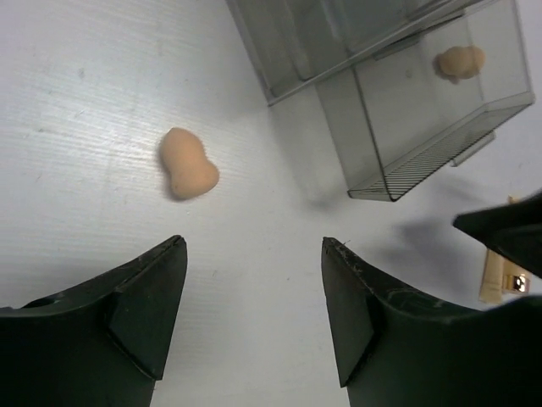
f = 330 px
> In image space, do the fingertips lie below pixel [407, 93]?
yes
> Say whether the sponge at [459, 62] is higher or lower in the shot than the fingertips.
higher
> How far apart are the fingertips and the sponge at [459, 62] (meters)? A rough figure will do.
approx. 0.41 meters
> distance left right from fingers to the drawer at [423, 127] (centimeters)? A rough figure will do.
20 centimeters to the right
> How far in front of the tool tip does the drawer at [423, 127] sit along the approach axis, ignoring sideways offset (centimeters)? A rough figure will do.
approx. 26 centimeters
